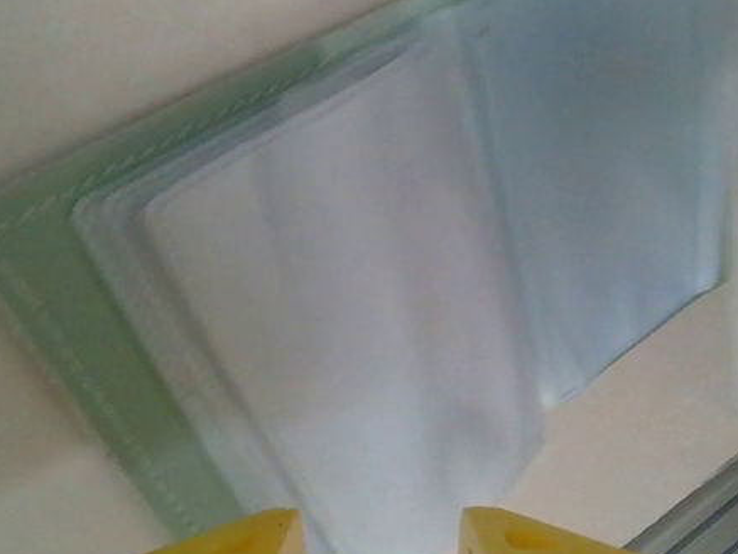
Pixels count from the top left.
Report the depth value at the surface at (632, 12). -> Looks like 13.5 cm.
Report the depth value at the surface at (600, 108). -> Looks like 13.8 cm.
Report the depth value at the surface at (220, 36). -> Looks like 10.0 cm.
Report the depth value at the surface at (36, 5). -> Looks like 8.6 cm.
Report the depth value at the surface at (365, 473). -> Looks like 14.3 cm.
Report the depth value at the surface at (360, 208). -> Looks like 11.7 cm.
